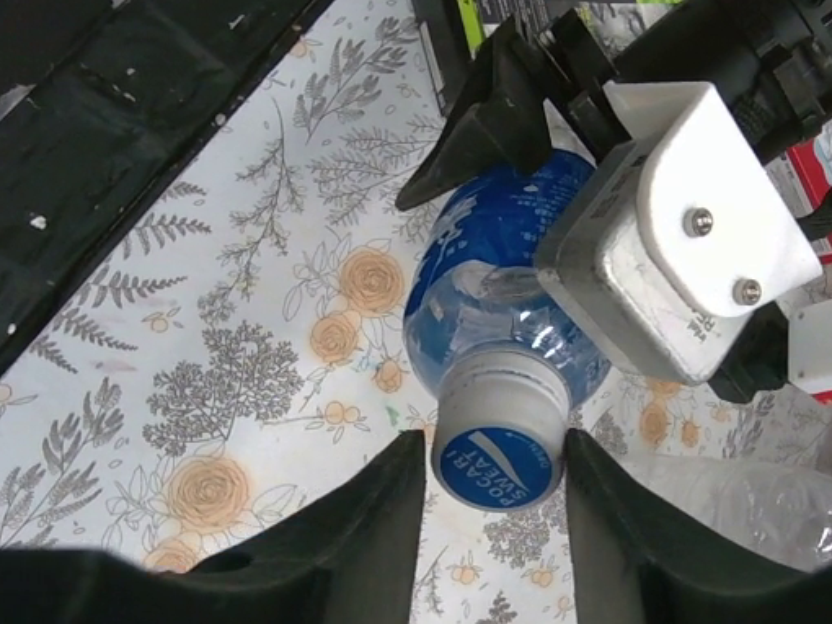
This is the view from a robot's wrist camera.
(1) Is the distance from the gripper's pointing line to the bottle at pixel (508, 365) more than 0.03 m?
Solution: No
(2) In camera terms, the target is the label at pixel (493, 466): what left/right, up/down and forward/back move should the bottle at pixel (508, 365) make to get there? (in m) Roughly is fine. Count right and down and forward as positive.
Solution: (+0.00, +0.02, -0.01)
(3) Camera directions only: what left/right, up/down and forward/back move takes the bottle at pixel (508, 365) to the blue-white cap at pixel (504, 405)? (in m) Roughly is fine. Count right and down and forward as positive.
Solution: (+0.00, +0.01, -0.01)
